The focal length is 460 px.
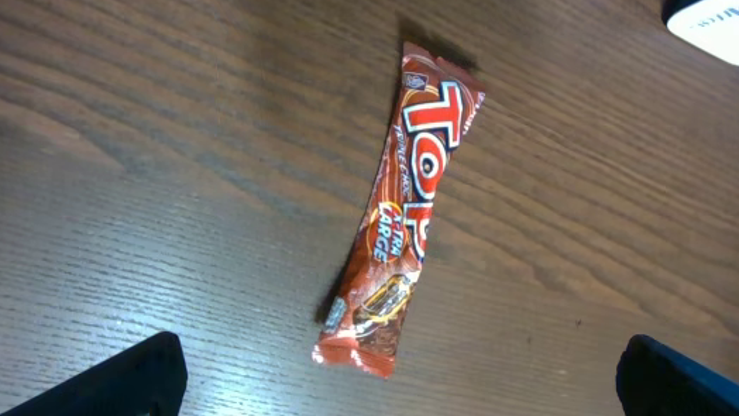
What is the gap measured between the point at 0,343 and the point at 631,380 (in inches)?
10.49

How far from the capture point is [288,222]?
0.248 m

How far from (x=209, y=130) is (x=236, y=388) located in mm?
139

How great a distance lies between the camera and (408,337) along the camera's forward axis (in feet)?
0.901

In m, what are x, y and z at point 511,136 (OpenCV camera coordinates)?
(0.085, -0.043, 0.270)

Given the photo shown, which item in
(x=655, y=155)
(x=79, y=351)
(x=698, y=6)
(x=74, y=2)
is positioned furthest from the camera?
(x=655, y=155)

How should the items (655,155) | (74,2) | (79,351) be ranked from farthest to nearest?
(655,155)
(79,351)
(74,2)

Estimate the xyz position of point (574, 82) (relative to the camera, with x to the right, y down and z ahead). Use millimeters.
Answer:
(127, -78, 274)

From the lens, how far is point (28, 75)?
0.212m

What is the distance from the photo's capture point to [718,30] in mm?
267

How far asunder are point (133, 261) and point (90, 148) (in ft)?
0.189

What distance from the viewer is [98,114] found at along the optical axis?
0.221 metres

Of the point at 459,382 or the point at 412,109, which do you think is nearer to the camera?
the point at 412,109

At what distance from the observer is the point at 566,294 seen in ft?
0.972

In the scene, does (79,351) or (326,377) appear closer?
(79,351)

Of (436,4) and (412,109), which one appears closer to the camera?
(412,109)

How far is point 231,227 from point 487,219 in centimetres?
14.6

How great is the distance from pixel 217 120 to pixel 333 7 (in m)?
0.083

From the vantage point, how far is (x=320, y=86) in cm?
24.1

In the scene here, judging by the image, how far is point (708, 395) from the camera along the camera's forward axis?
0.067 metres

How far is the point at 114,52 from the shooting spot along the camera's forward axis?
0.218 metres

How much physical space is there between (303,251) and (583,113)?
0.191 meters

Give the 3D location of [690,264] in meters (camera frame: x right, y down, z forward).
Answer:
(0.234, 0.041, 0.318)
